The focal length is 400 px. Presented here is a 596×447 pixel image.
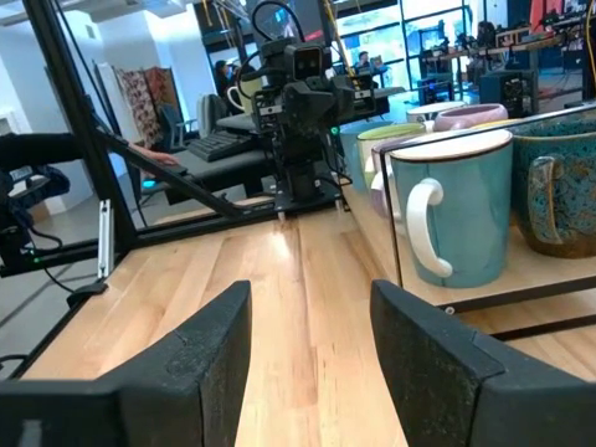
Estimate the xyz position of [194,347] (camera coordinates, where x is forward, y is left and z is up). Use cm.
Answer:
(6.7, 1.8, -2.1)

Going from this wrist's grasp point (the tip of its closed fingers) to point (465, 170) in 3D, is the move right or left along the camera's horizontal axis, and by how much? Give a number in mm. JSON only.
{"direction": "right", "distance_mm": 118}

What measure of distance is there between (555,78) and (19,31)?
6368 mm

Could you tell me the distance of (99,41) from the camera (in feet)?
16.69

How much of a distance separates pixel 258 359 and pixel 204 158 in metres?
0.89

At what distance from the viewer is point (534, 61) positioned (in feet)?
15.98

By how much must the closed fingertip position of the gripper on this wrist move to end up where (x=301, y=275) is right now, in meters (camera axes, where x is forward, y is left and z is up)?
(0.423, 0.002, -0.049)

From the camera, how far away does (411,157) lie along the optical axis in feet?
1.05

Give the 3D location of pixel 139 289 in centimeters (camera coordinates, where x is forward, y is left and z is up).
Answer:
(59.8, 24.1, -10.1)

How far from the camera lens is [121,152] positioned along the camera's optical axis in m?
0.72

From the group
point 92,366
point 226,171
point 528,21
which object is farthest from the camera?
point 528,21

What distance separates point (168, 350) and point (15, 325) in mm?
2827

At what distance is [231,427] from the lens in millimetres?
80

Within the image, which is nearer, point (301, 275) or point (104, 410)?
point (104, 410)

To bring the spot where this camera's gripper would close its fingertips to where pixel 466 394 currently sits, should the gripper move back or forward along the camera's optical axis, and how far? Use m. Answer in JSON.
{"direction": "back", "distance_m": 0.045}

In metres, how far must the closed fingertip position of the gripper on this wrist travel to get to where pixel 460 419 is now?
0.05

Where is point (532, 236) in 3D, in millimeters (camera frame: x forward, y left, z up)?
(360, -204, -12)

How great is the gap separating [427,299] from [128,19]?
6.02 metres

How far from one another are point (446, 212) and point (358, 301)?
0.544 feet

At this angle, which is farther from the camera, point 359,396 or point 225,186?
point 225,186

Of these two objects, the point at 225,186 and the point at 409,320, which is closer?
the point at 409,320

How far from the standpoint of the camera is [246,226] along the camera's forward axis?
765mm

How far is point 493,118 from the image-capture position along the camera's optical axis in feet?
1.61

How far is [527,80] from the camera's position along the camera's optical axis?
498.5 cm

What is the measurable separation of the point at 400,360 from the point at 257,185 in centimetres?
101.3

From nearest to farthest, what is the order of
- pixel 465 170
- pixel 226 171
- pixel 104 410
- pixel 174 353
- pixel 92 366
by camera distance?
pixel 104 410
pixel 174 353
pixel 465 170
pixel 92 366
pixel 226 171

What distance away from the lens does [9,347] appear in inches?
81.86
